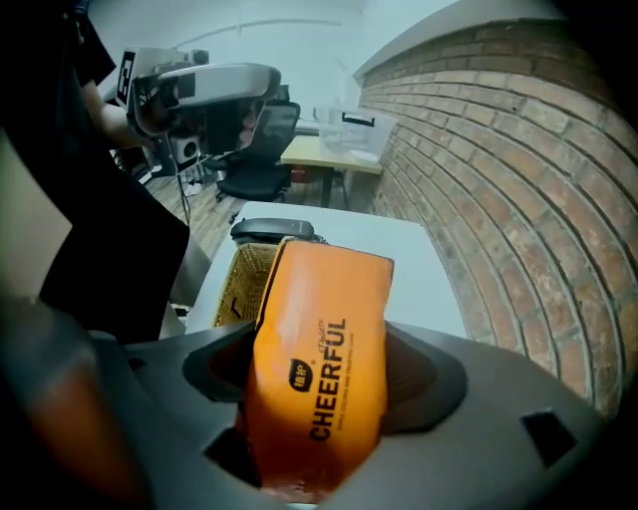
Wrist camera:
- the spot at pixel (444, 214) vs the spot at pixel (293, 276) nearer camera: The spot at pixel (293, 276)
- 3D distance between the spot at pixel (293, 276) and the spot at pixel (397, 233): 426 mm
- d(the spot at pixel (437, 210), the spot at pixel (274, 240)): 488 mm
- range to the spot at pixel (397, 233): 422 mm
